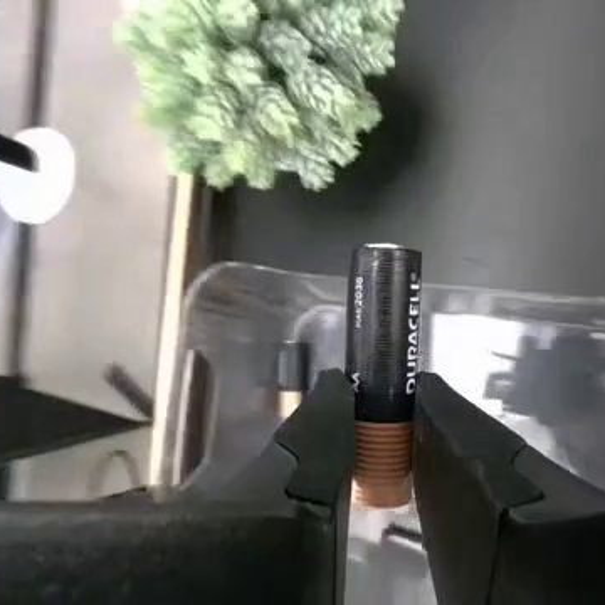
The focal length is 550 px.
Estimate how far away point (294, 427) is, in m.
0.078
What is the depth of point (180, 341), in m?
0.300
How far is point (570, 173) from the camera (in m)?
0.326
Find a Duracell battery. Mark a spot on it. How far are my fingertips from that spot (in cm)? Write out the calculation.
Where the fingertips would meet: at (382, 402), depth ≈ 11.0 cm
Duracell battery: at (385, 266), depth ≈ 10.6 cm
Ahead = object depth - fingertip depth = 10.6 - 11.0 = -0.4 cm
Right of the fingertips ≈ 0.0 cm
Down from the fingertips ≈ -2.7 cm
Total distance = √(ahead² + right² + down²) = √((-0.4)² + 0.0² + (-2.7)²) = 2.7 cm
